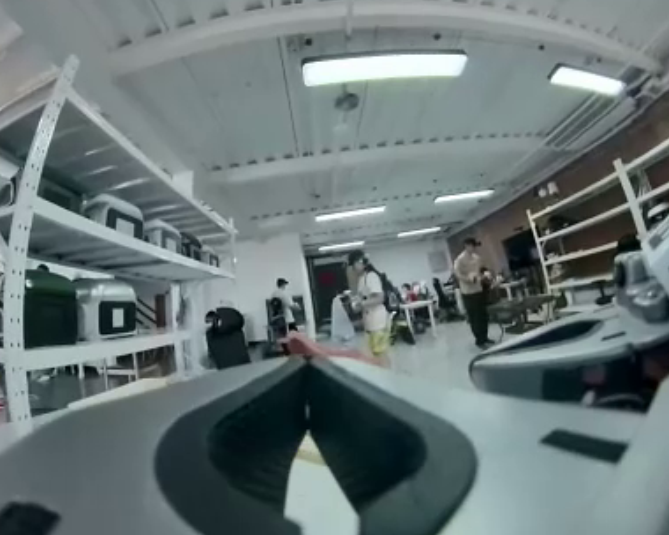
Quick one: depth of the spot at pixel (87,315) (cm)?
79.6 cm
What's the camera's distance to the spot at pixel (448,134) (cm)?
302.6 cm
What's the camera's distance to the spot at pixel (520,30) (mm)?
1271 mm
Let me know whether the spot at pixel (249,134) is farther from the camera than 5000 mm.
no
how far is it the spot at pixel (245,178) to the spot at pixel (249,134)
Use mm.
670 mm
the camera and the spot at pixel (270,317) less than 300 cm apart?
no
